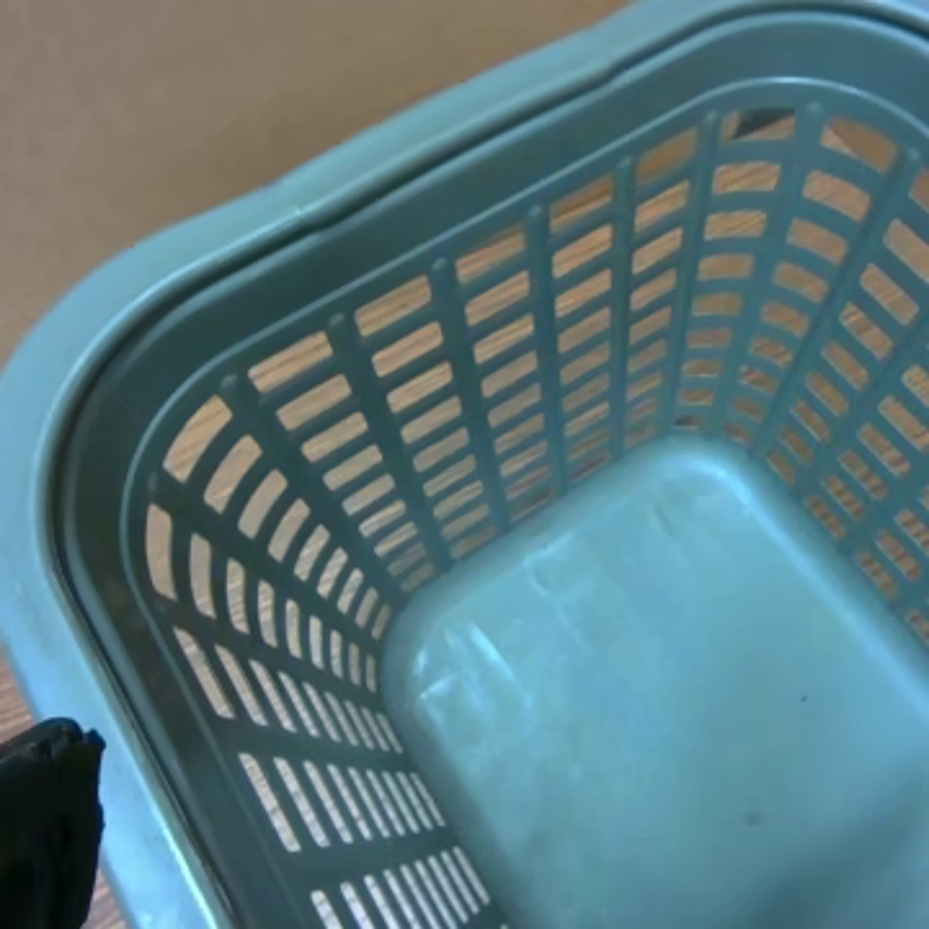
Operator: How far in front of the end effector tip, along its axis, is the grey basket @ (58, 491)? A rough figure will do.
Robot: 10 cm.
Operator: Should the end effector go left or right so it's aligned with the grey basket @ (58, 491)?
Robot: Left.
